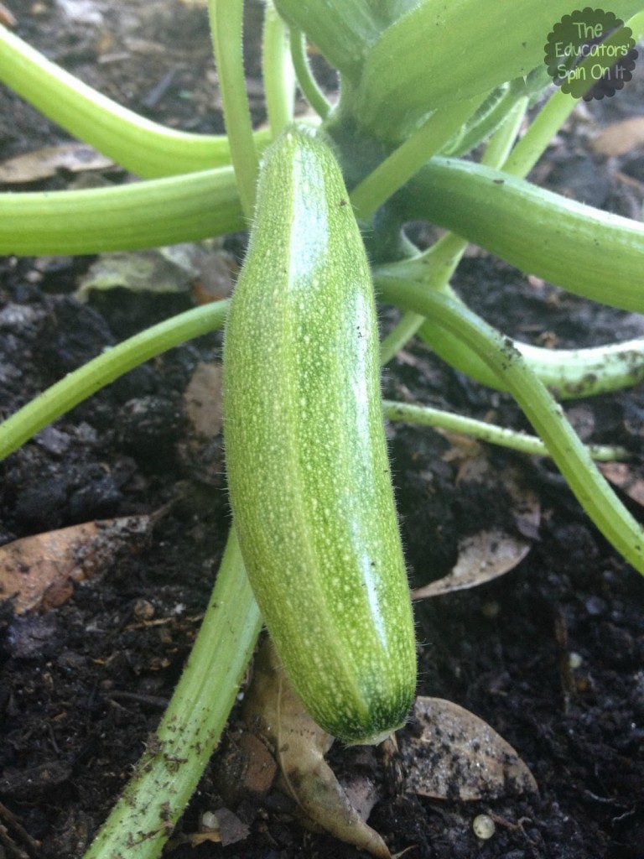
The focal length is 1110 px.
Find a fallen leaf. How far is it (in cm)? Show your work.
Position in the image: (163, 271)
Edge pixels: (80, 279), (231, 269)
Apparent size = sqrt((231 - 80)^2 + (279 - 269)^2) = 151 px
Real size: about 6.0 cm
Depth = focal length * real size / apparent size = 1110 * 6.0 / 151 = 44.1 cm
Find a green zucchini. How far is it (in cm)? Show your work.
Position in the image: (314, 449)
Edge pixels: (284, 135), (349, 741)
Apparent size = sqrt((349 - 284)^2 + (741 - 135)^2) = 609 px
Real size: about 14.8 cm
Depth = focal length * real size / apparent size = 1110 * 14.8 / 609 = 27.0 cm
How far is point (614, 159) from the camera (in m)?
0.526
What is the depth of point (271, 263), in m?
0.285
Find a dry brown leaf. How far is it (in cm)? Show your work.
Position in the image: (459, 755)
Edge pixels: (402, 732), (536, 789)
Apparent size = sqrt((536 - 402)^2 + (789 - 732)^2) = 146 px
Real size: about 4.3 cm
Depth = focal length * real size / apparent size = 1110 * 4.3 / 146 = 32.7 cm
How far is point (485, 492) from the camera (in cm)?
39.6
